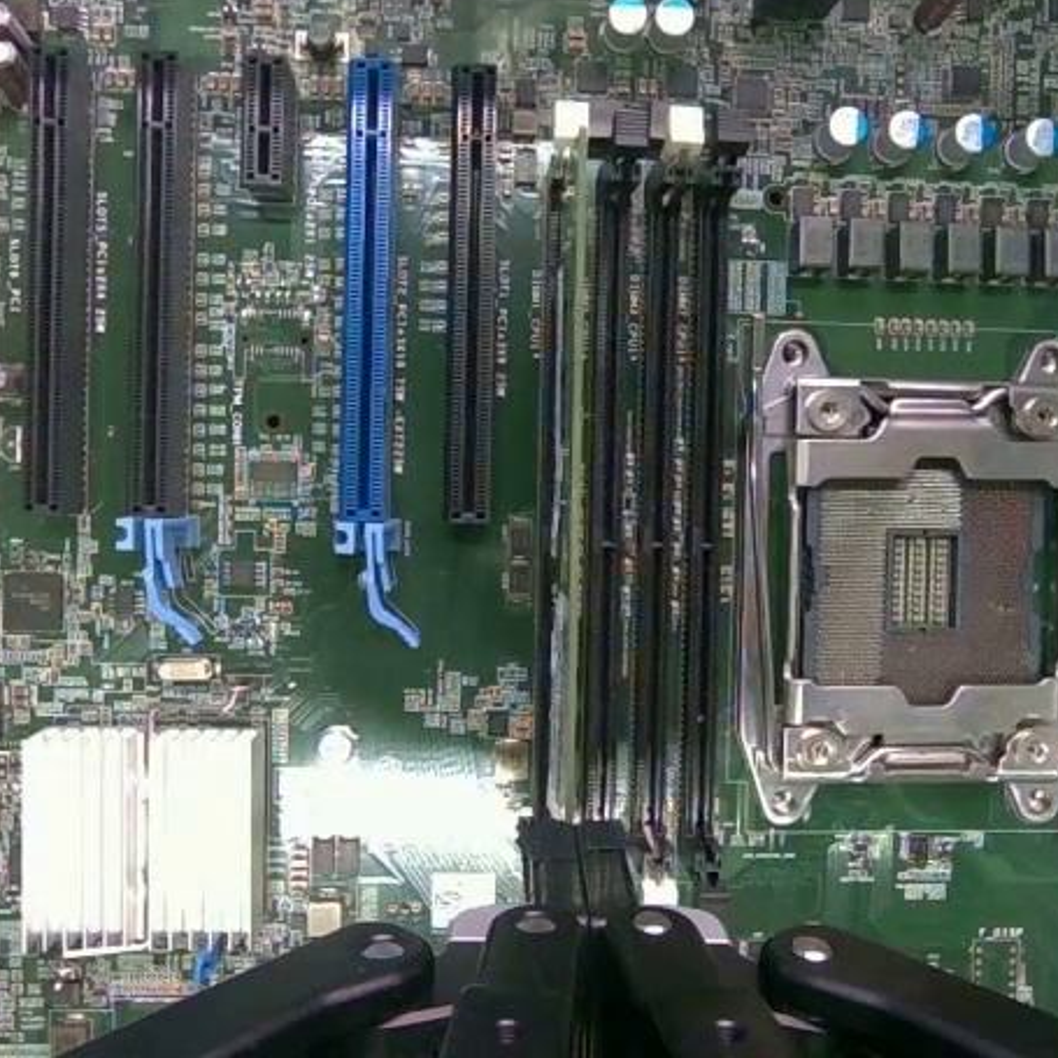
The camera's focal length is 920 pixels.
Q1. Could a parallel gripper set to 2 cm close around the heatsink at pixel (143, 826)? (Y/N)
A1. N

